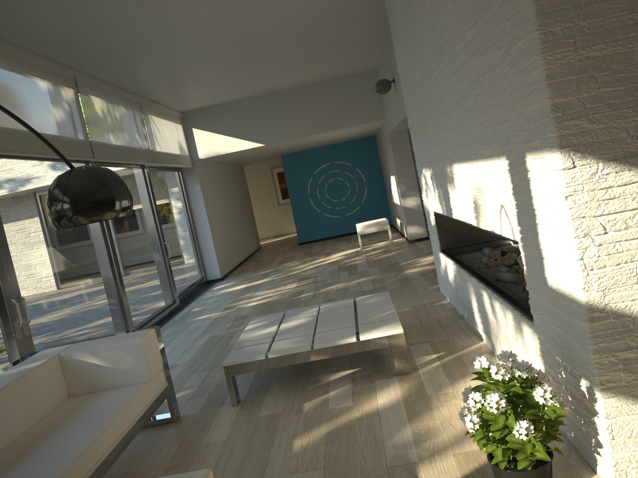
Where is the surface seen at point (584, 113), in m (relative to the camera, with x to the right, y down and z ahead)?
(0.92, -0.41, 1.92)

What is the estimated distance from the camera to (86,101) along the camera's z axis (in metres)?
6.02

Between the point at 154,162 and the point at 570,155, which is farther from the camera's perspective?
the point at 154,162

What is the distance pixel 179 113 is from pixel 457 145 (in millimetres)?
6928

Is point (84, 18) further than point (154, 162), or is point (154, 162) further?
point (154, 162)

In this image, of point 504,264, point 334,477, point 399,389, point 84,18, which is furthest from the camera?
point 84,18

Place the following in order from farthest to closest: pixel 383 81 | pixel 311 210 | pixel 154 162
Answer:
1. pixel 311 210
2. pixel 154 162
3. pixel 383 81

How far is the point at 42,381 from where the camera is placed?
3.17m

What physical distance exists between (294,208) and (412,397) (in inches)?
398

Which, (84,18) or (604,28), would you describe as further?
(84,18)

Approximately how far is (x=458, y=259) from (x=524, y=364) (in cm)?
263

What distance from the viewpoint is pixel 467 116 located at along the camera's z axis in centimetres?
310

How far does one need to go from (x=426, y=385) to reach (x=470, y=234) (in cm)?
215

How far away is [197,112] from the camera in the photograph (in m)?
9.66

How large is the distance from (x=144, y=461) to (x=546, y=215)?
2532mm

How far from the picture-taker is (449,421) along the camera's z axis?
2.87m

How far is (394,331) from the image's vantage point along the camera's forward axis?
361 cm

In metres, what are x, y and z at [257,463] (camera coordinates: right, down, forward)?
(-0.32, 1.19, 2.85)

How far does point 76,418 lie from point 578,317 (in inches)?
100

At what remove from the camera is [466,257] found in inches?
198

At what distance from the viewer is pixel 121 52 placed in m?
5.60

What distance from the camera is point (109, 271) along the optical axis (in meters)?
5.90

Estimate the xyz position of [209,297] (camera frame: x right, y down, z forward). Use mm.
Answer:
(-1677, 997, 8425)
